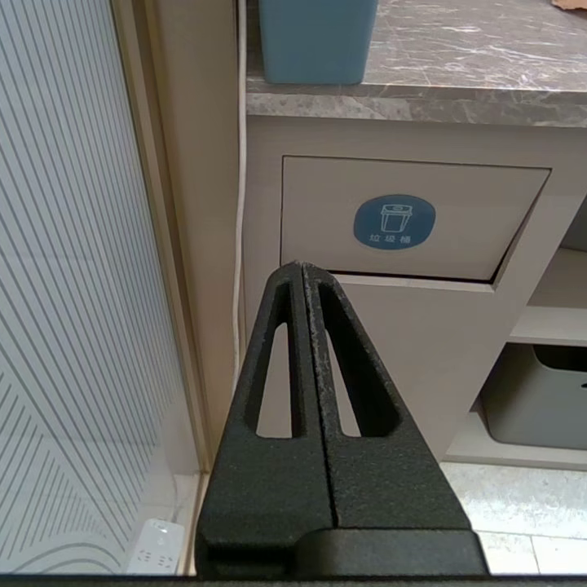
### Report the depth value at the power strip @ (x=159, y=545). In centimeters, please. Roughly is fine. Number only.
71

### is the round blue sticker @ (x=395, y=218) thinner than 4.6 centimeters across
no

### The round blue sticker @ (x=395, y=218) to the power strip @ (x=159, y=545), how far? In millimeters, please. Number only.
532

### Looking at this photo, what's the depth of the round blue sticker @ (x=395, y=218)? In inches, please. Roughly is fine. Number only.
27

